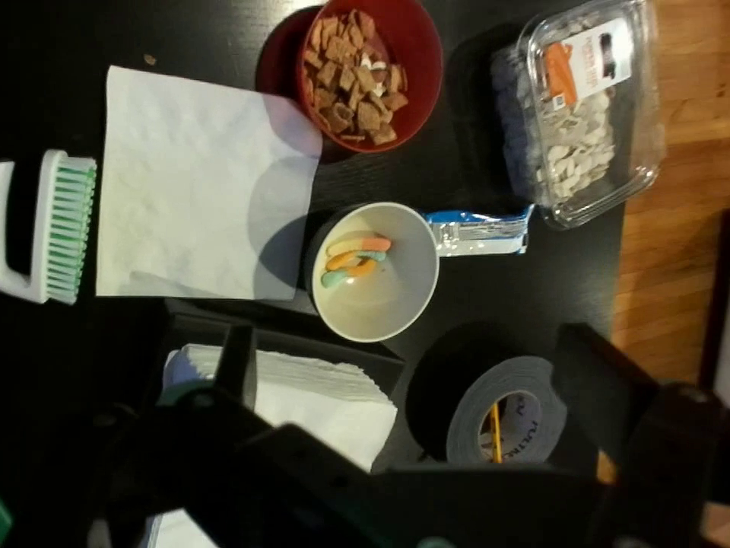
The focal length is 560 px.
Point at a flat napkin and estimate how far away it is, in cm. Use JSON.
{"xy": [201, 190], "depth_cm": 43.8}
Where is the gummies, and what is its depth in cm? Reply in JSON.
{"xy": [357, 246], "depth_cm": 48.1}
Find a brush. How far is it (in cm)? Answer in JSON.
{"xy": [49, 228], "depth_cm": 37.0}
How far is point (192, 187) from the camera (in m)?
0.435
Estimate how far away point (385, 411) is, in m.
0.455
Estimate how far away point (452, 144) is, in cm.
51.2
